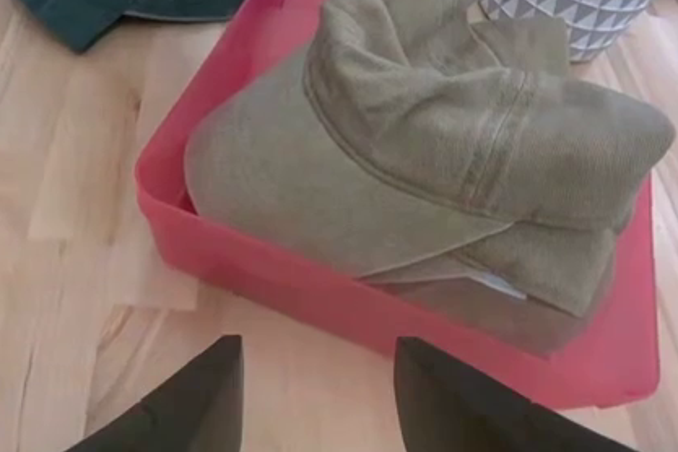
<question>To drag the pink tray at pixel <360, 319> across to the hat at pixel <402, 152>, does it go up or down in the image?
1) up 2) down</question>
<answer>1) up</answer>
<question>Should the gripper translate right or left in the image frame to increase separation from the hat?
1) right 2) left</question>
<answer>2) left</answer>
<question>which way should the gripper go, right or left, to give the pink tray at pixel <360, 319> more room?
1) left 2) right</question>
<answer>1) left</answer>
